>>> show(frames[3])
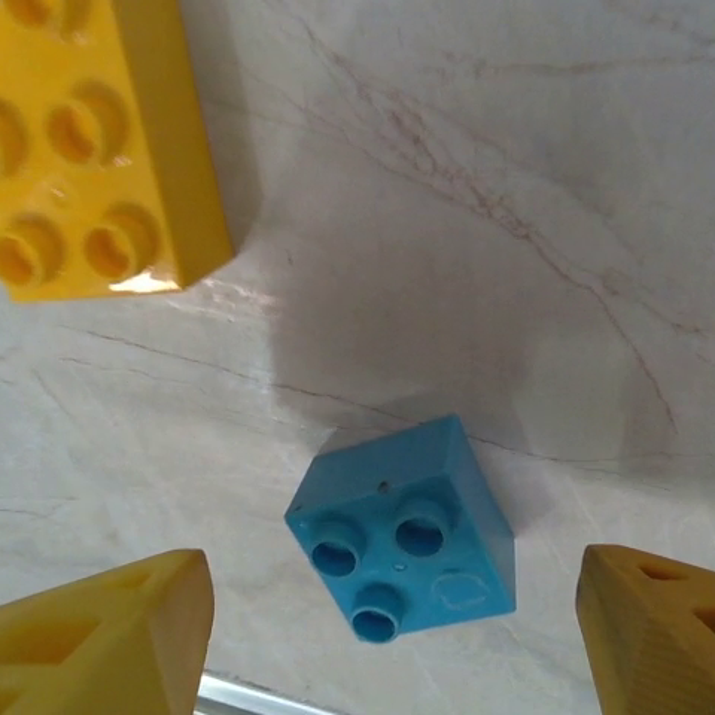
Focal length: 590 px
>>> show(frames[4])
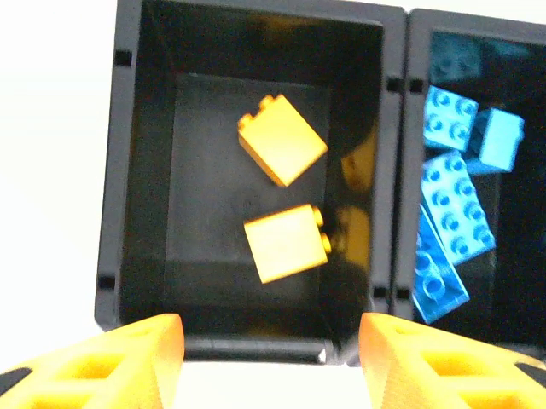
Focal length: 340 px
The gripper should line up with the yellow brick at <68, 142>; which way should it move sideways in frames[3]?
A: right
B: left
B: left
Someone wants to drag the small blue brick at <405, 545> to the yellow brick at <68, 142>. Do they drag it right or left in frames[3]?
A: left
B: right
A: left
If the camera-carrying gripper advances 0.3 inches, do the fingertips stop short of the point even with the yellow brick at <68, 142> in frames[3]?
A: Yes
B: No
A: Yes
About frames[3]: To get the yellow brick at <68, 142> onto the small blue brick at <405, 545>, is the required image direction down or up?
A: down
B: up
A: down
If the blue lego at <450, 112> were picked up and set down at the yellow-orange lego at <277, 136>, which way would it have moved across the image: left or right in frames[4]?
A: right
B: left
B: left
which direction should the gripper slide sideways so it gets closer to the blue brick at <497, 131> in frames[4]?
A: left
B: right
B: right
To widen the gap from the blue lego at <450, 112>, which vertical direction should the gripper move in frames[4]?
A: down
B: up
A: down
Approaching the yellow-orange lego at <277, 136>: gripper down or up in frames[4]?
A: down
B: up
B: up
